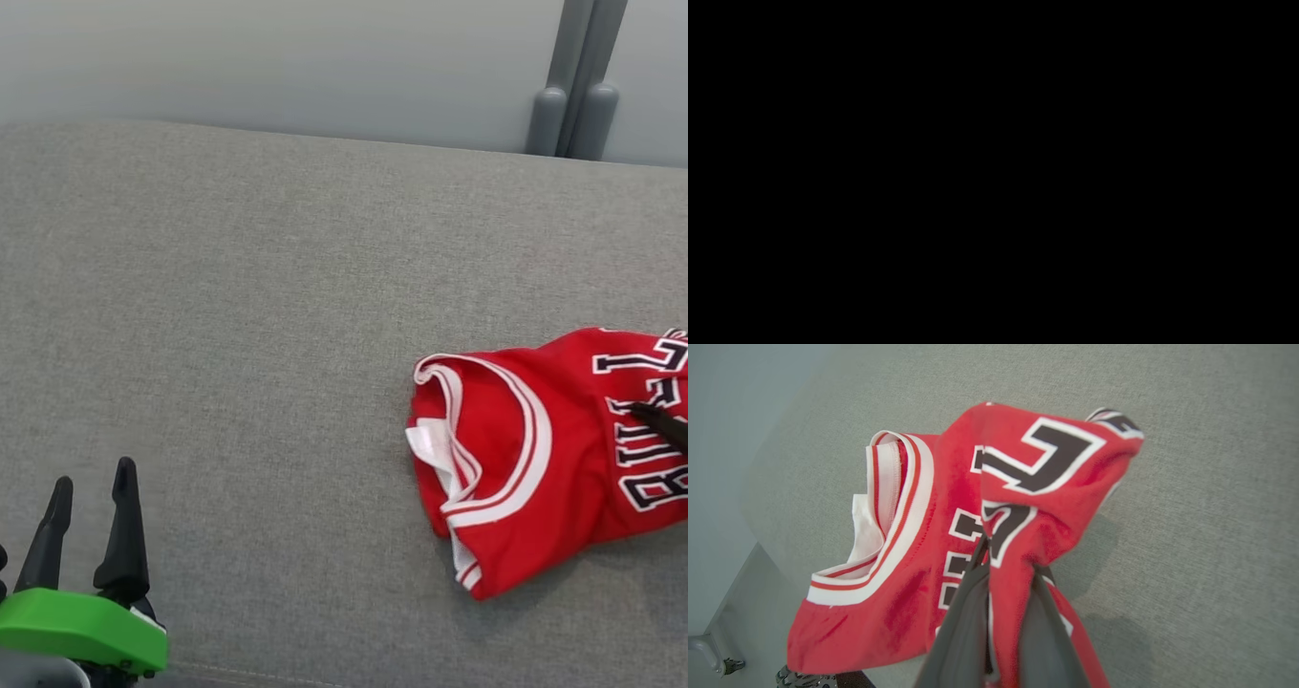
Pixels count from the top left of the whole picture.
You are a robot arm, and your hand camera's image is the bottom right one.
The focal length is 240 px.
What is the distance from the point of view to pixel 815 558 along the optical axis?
0.831ft

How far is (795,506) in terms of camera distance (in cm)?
29.8

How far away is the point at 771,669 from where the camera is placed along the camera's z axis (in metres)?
0.566

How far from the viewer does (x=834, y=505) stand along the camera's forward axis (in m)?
0.253

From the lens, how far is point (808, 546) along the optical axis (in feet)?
0.869

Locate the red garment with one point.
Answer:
(902, 574)

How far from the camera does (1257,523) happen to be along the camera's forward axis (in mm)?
105

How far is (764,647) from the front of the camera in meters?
0.598
